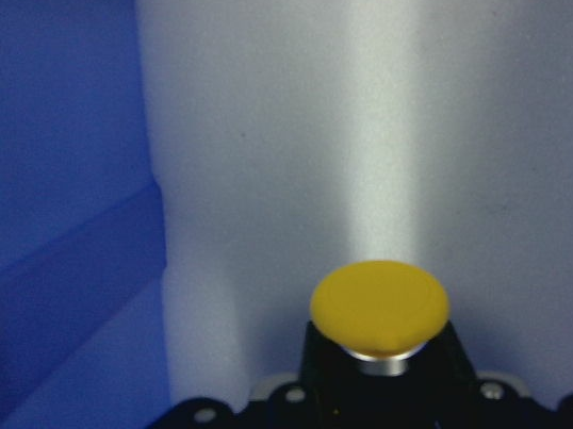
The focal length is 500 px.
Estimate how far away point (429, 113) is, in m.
0.175
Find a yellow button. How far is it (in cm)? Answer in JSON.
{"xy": [381, 306], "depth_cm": 14.5}
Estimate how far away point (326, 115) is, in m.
0.177
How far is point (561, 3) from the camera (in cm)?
16.6
